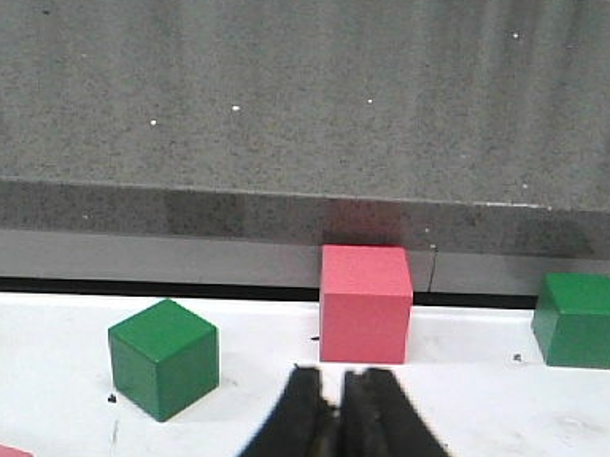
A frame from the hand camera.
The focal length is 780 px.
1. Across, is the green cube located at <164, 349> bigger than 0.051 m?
Yes
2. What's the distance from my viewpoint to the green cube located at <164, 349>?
0.466 m
